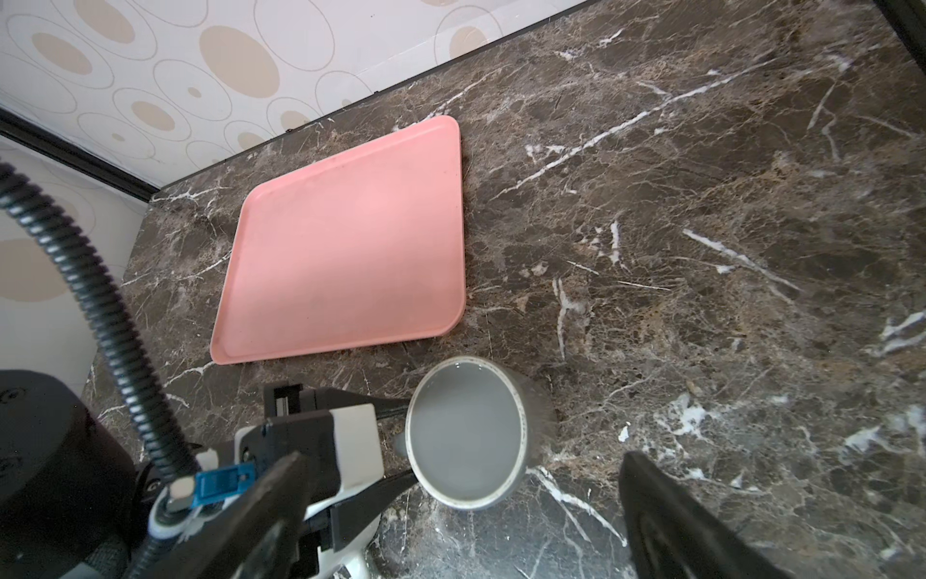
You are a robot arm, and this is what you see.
Distance from the end of the fingers to the pink tray at <345, 274>, please.
A: 34.9 cm
B: 75.7 cm
C: 356.2 cm
D: 164.2 cm
Answer:
A: 34.9 cm
